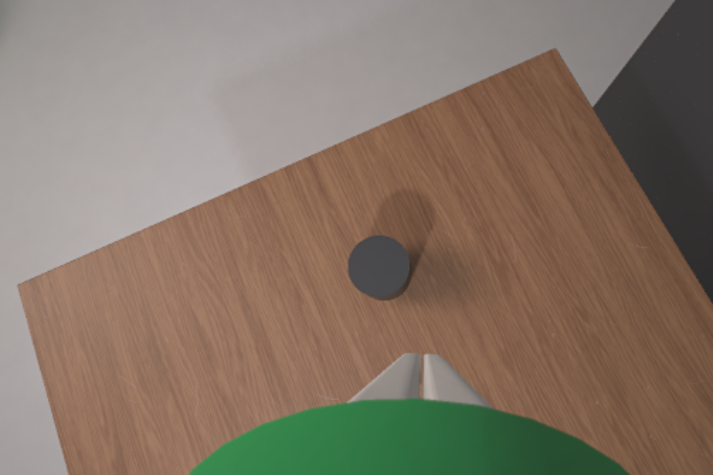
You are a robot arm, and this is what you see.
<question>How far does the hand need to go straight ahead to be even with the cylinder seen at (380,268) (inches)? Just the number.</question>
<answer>10.8</answer>
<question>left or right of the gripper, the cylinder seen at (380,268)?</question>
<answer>left</answer>
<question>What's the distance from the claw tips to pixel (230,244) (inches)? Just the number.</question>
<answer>16.9</answer>
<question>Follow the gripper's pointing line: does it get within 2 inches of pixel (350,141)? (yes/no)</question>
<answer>no</answer>
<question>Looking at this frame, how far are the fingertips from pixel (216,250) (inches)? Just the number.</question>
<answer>17.2</answer>
